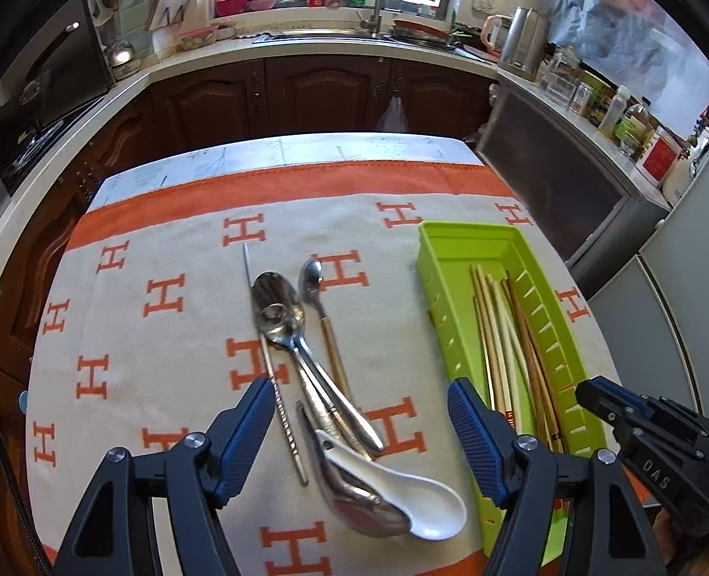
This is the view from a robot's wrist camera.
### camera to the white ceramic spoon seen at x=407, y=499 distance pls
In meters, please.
0.166

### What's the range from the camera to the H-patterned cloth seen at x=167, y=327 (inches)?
8.9

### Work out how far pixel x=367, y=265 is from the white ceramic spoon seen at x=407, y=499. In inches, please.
8.1

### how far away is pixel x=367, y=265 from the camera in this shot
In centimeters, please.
28.2

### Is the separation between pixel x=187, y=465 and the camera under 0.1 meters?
yes

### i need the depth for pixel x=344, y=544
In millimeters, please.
145

